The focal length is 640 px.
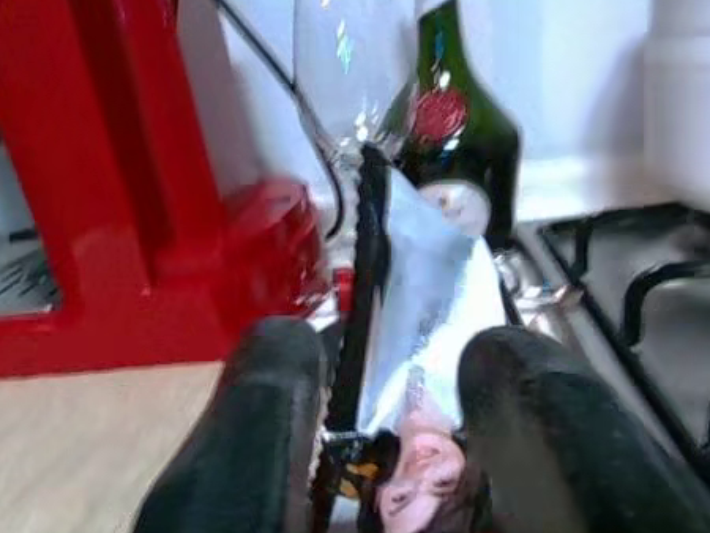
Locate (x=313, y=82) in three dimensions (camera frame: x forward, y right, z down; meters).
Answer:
(0.394, -0.026, -0.111)

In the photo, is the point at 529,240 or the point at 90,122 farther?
the point at 529,240

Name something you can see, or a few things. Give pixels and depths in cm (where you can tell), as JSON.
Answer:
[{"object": "foil packet", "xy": [414, 328], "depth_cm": 16.4}, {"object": "wine glass", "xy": [349, 49]}]

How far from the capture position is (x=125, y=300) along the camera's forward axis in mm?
360

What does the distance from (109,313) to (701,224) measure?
1.113 feet

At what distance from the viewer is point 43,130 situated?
1.108 feet

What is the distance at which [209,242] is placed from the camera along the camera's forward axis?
36.7cm

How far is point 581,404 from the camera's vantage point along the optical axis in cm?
7.0

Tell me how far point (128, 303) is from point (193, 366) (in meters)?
0.052

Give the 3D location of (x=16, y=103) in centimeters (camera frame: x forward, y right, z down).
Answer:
(33.6, -17.9, -8.6)

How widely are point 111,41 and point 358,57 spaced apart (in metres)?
0.140

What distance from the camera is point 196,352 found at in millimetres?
363

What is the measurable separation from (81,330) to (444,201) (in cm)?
23.5

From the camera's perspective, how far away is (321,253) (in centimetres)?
43.3

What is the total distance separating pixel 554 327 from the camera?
0.330 metres

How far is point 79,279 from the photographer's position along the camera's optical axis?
36.3cm
